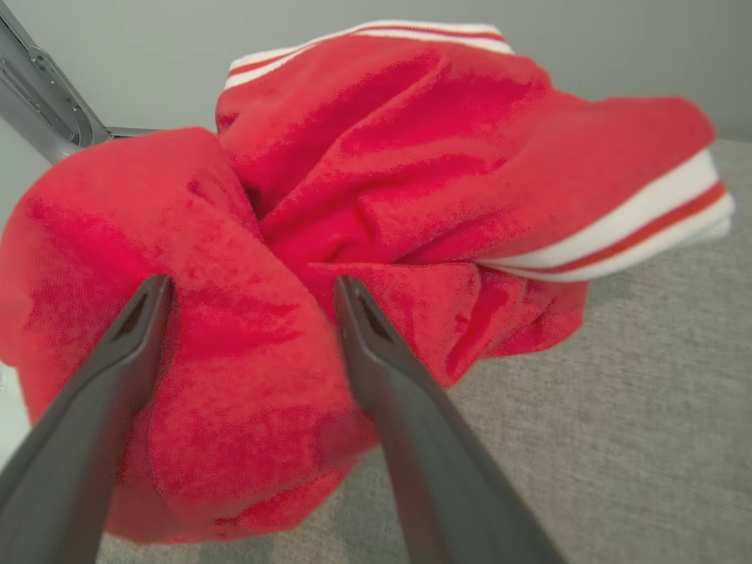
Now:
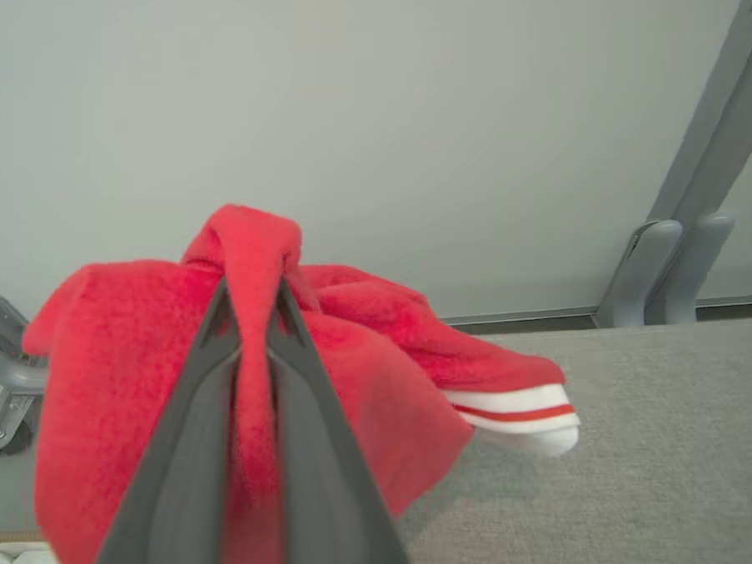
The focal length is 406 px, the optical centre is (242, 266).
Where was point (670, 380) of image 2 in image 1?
out of view
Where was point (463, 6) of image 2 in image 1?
out of view
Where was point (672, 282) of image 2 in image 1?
out of view
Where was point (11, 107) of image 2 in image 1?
out of view
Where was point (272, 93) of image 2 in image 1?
out of view
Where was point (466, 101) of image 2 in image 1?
out of view
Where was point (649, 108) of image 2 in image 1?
out of view
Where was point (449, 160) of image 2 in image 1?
out of view
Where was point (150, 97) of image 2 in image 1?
out of view
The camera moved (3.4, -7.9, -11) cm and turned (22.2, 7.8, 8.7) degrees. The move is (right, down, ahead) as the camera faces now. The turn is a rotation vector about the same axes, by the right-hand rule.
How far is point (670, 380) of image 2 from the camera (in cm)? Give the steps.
In image 1: out of view, so can't triangulate
Depth by eye: about 22.7 cm
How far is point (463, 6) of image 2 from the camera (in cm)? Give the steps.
In image 1: out of view, so can't triangulate
Depth by eye: about 33.1 cm
